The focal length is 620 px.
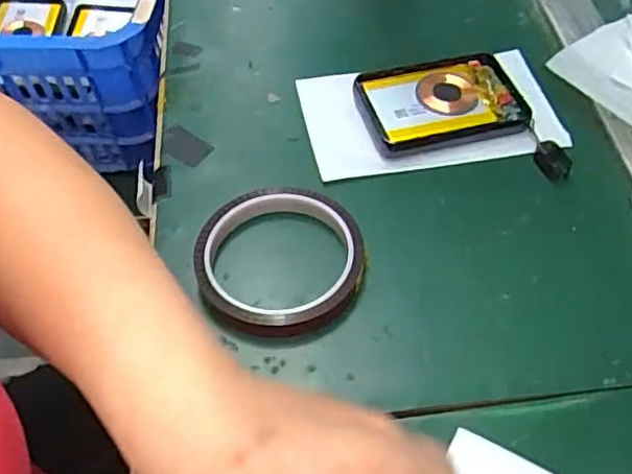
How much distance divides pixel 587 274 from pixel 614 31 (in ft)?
0.597

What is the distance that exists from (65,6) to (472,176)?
0.508m

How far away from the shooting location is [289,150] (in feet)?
1.354

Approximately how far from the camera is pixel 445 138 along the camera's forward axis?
0.403m

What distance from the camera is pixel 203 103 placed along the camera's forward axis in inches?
17.38

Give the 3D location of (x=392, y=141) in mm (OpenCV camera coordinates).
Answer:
(49, -61, 396)

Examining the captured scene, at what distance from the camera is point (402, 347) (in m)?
0.324

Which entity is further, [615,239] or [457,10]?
[457,10]

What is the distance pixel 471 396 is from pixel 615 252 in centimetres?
13.0

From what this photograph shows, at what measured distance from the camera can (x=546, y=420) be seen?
11.70 inches

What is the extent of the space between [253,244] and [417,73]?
17.2 cm

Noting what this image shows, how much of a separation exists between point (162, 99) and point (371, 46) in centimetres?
15.9

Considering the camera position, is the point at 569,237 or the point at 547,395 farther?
the point at 569,237

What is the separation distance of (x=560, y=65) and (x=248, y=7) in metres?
0.244

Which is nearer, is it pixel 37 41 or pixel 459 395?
pixel 459 395

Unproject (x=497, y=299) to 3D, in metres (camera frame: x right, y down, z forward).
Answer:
(0.100, 0.034, 0.339)

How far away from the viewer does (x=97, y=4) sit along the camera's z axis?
2.242 feet

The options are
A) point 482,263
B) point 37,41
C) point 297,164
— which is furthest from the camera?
point 37,41

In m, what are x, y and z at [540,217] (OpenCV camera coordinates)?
(0.136, -0.012, 0.373)

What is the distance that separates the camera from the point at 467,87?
0.425m

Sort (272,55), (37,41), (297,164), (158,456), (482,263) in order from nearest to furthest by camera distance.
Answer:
(158,456) → (482,263) → (297,164) → (272,55) → (37,41)

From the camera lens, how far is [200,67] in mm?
460

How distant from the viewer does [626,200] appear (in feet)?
1.231
